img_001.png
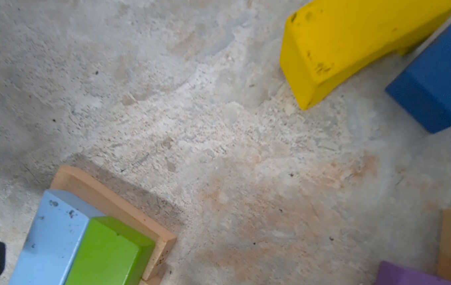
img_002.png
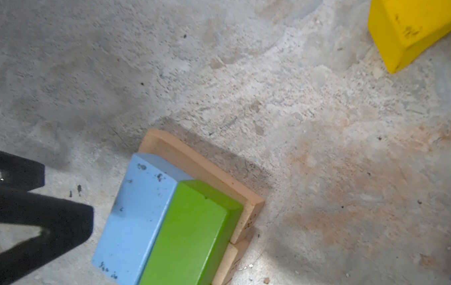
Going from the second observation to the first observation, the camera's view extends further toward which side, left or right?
right
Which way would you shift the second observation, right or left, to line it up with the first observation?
left
